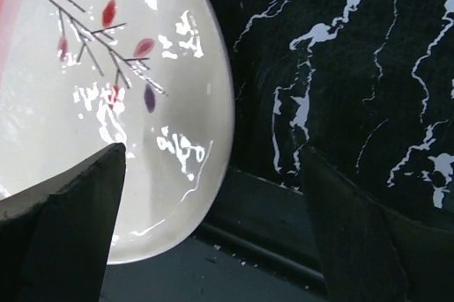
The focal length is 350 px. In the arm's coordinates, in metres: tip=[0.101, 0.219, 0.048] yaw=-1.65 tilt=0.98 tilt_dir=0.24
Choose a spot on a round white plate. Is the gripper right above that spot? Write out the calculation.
Round white plate: at (27, 99)
Where the gripper would land: (216, 155)
Error right in the image ≈ -0.110 m
Error up in the image ≈ 0.028 m
Image right, in the arm's axes = (cos(yaw), sin(yaw)) = (cos(-1.65), sin(-1.65)) = (-0.079, -0.997)
Image up, in the arm's axes = (-sin(yaw), cos(yaw)) = (0.997, -0.079)
Move = error right × image right + error up × image up = -0.110 × (-0.079, -0.997) + 0.028 × (0.997, -0.079) = (0.037, 0.107) m
New position = tip + move = (0.101, 0.219) + (0.037, 0.107) = (0.138, 0.326) m
Distance to move = √(0.037² + 0.107²) = 0.113 m
Lined up (within 0.02 m)? 0.113 ≥ 0.02, so no
